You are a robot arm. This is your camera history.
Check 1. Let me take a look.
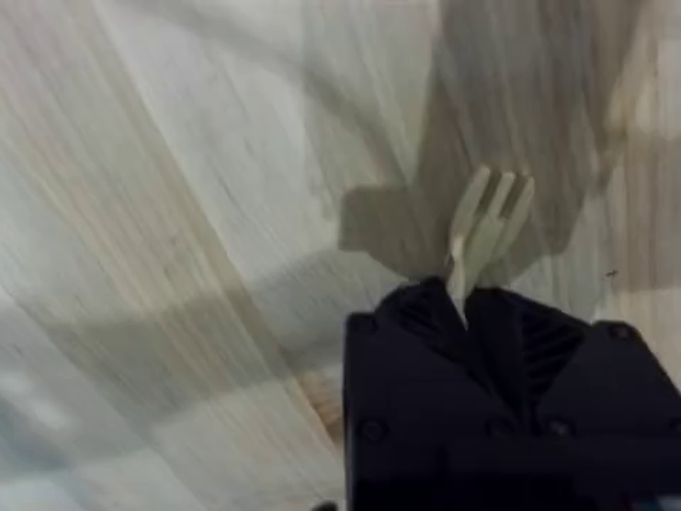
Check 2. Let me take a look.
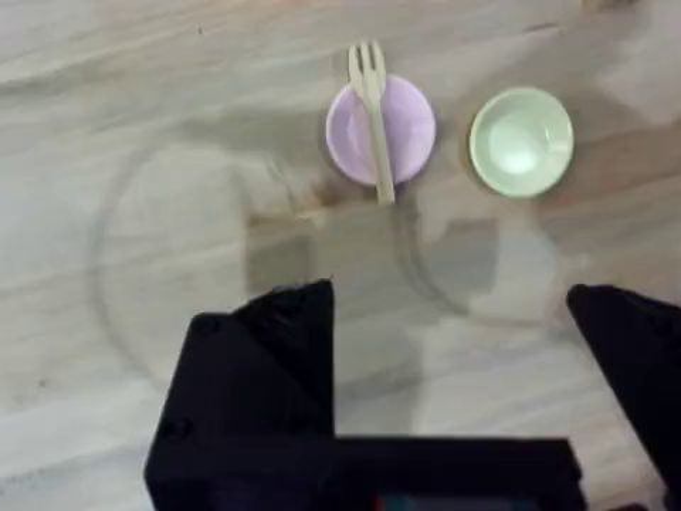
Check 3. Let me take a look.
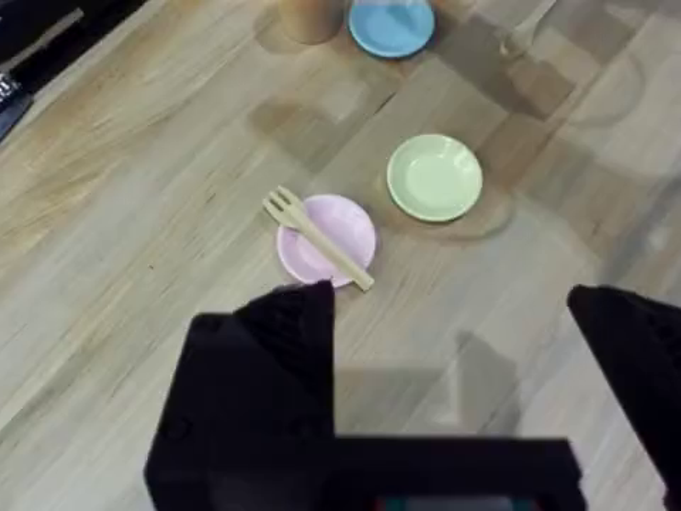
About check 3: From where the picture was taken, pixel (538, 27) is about 19 inches away.
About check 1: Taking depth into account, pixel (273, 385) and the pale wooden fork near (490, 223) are 5 inches apart.
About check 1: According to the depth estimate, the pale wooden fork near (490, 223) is 8 inches from the camera.
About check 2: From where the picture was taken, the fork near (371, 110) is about 14 inches away.
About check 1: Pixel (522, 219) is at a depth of 8 inches.
